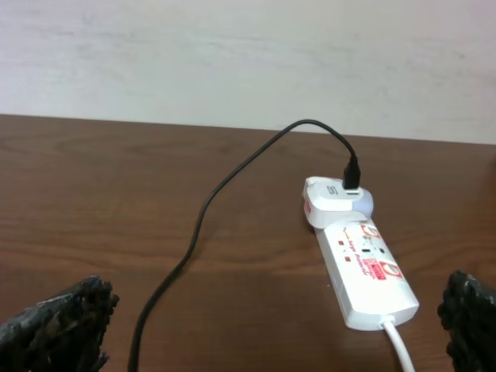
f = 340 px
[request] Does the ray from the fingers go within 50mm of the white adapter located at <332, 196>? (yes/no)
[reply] No.
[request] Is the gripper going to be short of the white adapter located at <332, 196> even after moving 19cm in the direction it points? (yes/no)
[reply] Yes.
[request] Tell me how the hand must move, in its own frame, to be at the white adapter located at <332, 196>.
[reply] Right: 64mm, down: 84mm, forward: 237mm.
